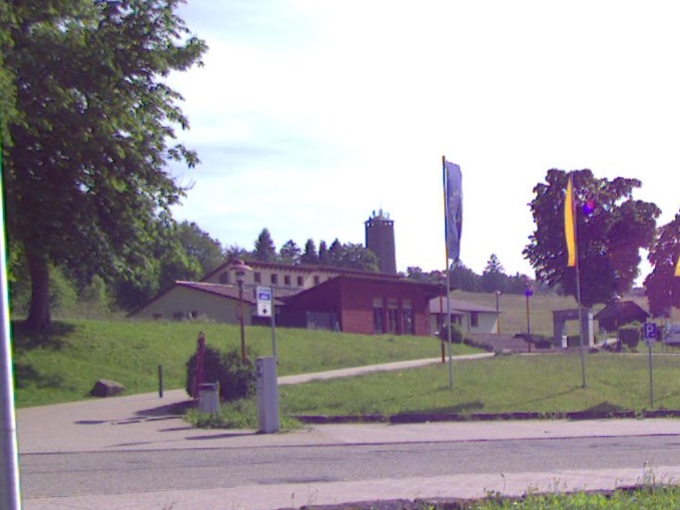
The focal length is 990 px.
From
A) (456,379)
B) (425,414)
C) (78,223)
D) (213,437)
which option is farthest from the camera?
(456,379)

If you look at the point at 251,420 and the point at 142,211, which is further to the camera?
the point at 142,211

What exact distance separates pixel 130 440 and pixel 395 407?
9930 mm

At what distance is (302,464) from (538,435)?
849cm

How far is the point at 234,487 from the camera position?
11797 mm

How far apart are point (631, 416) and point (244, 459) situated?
16.7 m

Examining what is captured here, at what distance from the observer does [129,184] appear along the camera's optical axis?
106ft

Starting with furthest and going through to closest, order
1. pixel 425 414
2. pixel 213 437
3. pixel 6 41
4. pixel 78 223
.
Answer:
pixel 78 223, pixel 425 414, pixel 213 437, pixel 6 41

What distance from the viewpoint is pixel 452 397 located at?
29616mm

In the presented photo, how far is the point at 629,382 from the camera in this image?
33.4m

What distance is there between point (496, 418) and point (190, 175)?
1174 cm

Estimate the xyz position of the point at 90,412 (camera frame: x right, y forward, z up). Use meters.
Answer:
(-5.87, 24.19, -3.65)

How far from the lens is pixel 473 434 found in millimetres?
21900

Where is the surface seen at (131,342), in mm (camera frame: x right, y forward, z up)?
(-6993, 34742, -2968)

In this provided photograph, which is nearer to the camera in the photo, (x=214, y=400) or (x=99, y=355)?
(x=214, y=400)

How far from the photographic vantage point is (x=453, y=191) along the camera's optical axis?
104 ft

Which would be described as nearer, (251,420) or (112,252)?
(251,420)

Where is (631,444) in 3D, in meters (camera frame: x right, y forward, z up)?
(5.96, 19.48, -3.71)

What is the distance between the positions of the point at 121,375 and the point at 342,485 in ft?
68.8

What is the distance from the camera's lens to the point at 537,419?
88.9 ft

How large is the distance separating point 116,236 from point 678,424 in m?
17.5

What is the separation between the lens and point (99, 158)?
29578 mm

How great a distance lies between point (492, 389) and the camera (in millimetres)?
30981
